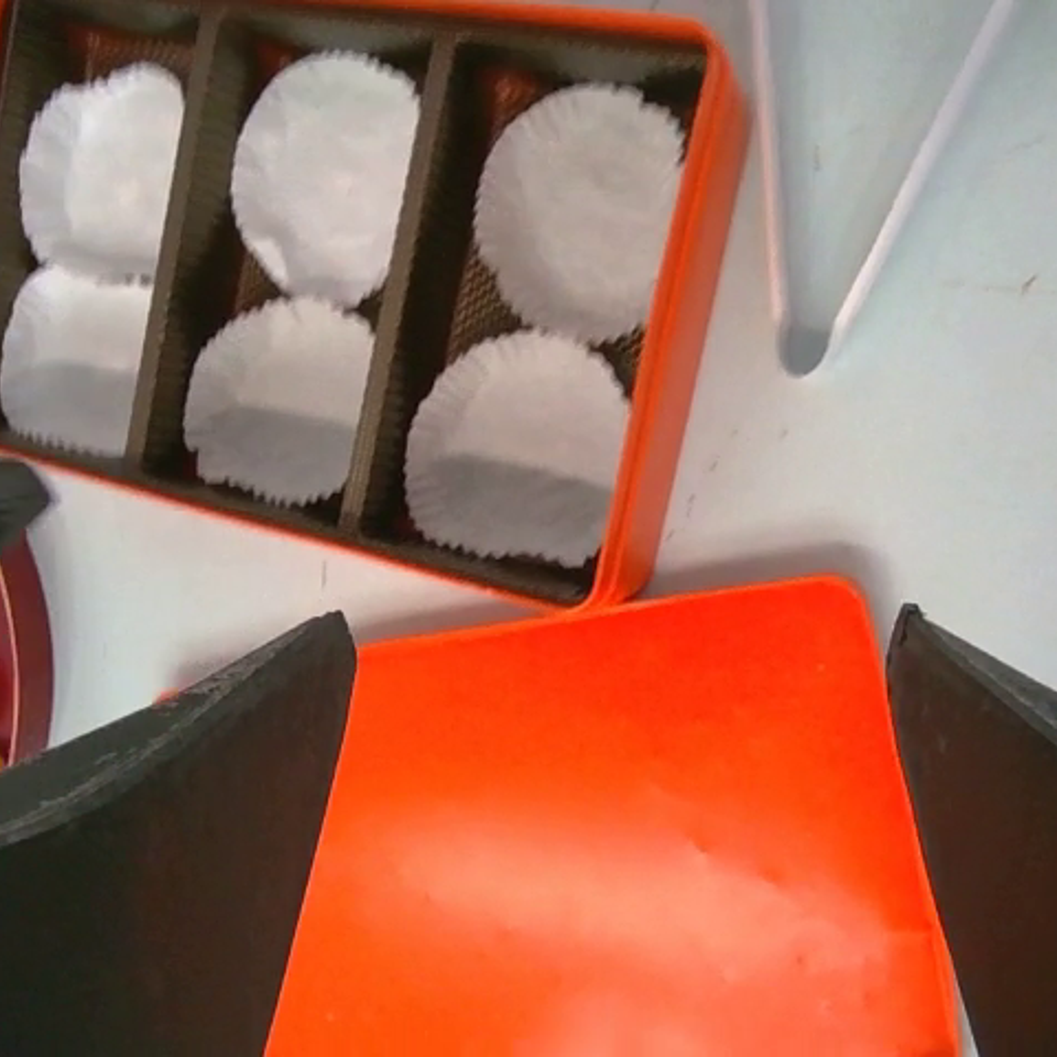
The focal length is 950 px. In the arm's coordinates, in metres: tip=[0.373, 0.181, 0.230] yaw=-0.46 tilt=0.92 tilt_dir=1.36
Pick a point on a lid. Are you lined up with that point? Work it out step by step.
Lid: pixel (622, 859)
Spot straight below the gripper: (797, 570)
Error right in the image ≈ -0.068 m
Error up in the image ≈ -0.116 m
Image right, in the arm's axes = (cos(yaw), sin(yaw)) = (cos(-0.46), sin(-0.46)) = (0.896, -0.444)
Image up, in the arm's axes = (-sin(yaw), cos(yaw)) = (0.444, 0.896)
Move = error right × image right + error up × image up = -0.068 × (0.896, -0.444) + (-0.116) × (0.444, 0.896) = (-0.112, -0.074) m
Target = tip + move = (0.373, 0.181) + (-0.112, -0.074) = (0.261, 0.107) m
Length of the move = √((-0.112)² + (-0.074)²) = 0.134 m
Lined up (within 0.02 m)? 0.134 ≥ 0.02, so no
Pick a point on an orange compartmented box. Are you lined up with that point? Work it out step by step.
Orange compartmented box: pixel (485, 56)
Spot straight below the gripper: (797, 570)
Error right in the image ≈ -0.108 m
Error up in the image ≈ 0.190 m
Image right, in the arm's axes = (cos(yaw), sin(yaw)) = (cos(-0.46), sin(-0.46)) = (0.896, -0.444)
Image up, in the arm's axes = (-sin(yaw), cos(yaw)) = (0.444, 0.896)
Move = error right × image right + error up × image up = -0.108 × (0.896, -0.444) + 0.190 × (0.444, 0.896) = (-0.012, 0.218) m
Target = tip + move = (0.373, 0.181) + (-0.012, 0.218) = (0.361, 0.399) m
Length of the move = √((-0.012)² + 0.218²) = 0.218 m
Lined up (within 0.02 m)? 0.218 ≥ 0.02, so no
